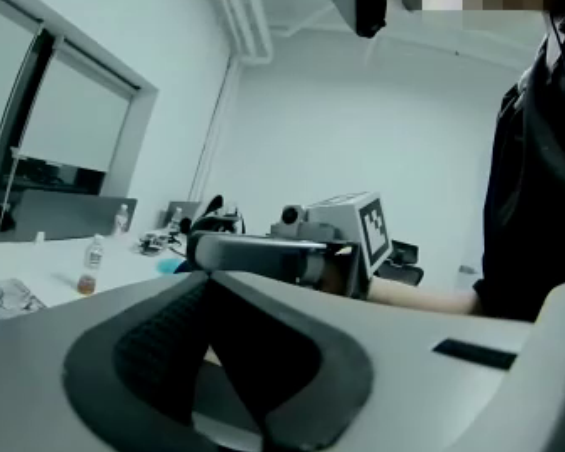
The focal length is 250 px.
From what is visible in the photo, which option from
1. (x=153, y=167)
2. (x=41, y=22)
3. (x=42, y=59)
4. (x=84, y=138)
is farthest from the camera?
(x=153, y=167)

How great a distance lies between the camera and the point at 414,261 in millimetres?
1866

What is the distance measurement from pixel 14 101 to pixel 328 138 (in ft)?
7.663

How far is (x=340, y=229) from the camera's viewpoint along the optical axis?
24.6cm

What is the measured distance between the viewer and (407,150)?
237.9 cm

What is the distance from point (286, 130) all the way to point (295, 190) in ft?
1.883

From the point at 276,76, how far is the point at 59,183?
6.958 ft

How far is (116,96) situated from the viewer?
0.992 m

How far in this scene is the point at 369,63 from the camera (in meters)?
2.236

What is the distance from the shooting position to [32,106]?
21.76 inches

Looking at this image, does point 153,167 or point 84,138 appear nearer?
point 84,138

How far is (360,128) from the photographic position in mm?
2332

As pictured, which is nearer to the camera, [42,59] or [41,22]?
[41,22]

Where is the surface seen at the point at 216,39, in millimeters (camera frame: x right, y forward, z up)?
(-432, 1512, 1383)

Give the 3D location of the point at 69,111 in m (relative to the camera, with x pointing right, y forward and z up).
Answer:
(-0.892, 0.749, 0.449)

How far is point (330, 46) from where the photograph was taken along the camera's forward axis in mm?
2194

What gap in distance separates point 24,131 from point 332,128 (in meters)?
2.331

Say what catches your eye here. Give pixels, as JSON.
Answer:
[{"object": "small bottle", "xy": [91, 266]}]
